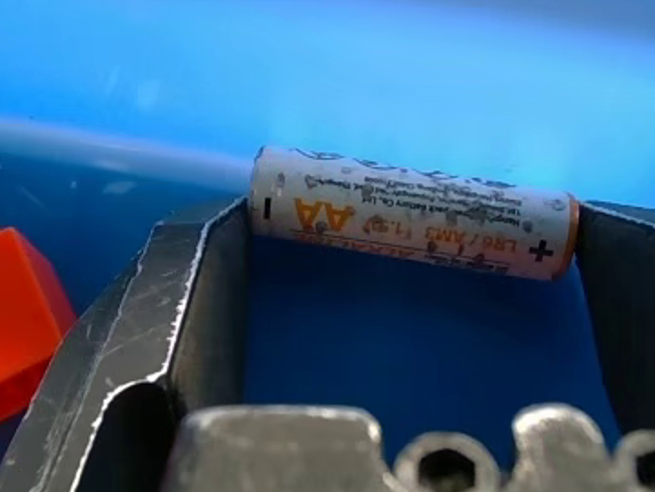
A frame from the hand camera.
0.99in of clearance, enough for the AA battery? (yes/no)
yes
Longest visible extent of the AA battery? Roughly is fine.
2in
